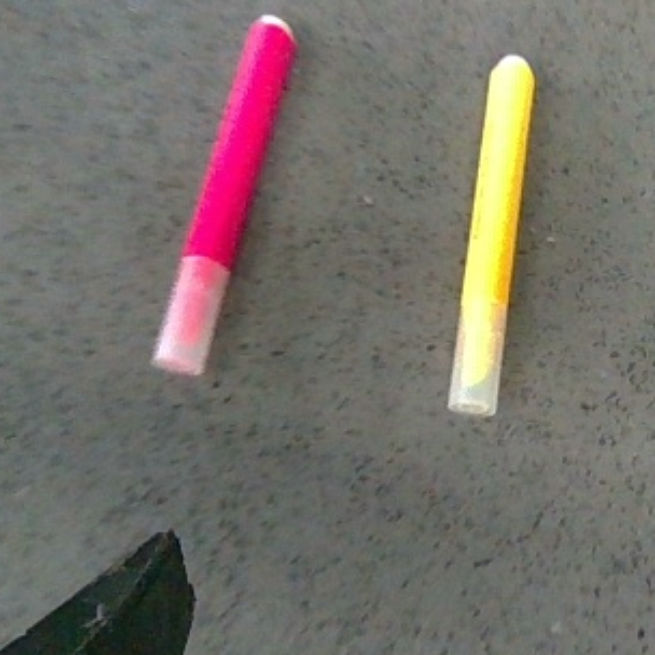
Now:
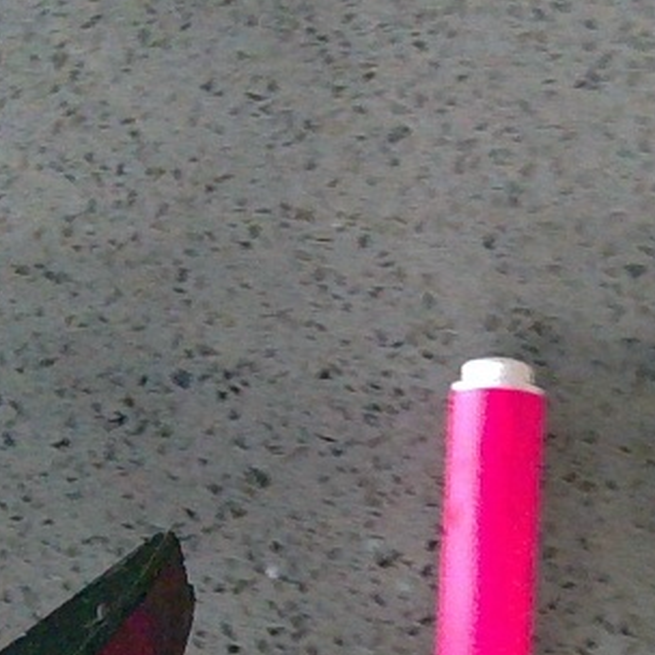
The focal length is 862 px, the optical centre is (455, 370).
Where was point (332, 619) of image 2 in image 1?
[167, 132]
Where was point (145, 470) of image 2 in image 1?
[80, 53]
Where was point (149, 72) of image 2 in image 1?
out of view
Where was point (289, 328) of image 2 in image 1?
[174, 3]
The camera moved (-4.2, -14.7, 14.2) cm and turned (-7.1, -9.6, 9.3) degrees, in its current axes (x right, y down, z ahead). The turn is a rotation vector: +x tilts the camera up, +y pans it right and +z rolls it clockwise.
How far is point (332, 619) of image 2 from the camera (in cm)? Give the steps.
Match in image 1: (167, 132)
Lens distortion: small
Without the rotation = (167, 132) rotated by (7.1, 9.6, -9.3) degrees = (270, 65)
Shift in y = 65 - 619 = -554 px
Pixels from centre = 65 - 370 = -305 px
Depth = (focal length * move down - pixels from centre * move ahead) / shift = (862 * (-14.7) - (-305) * 14.2) / (-554) = (-12671.4 - (-4331)) / (-554) = -8340.4 / (-554) = 15.1 cm
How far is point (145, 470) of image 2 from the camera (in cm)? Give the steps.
Match in image 1: (80, 53)
Lens distortion: small
Without the rotation = (80, 53) rotated by (7.1, 9.6, -9.3) degrees = (174, 4)
Shift in y = 4 - 470 = -466 px
Pixels from centre = 4 - 370 = -366 px
Depth = (focal length * move down - pixels from centre * move ahead) / shift = (862 * (-14.7) - (-366) * 14.2) / (-466) = (-12671.4 - (-5197.2)) / (-466) = -7474.2 / (-466) = 16.0 cm
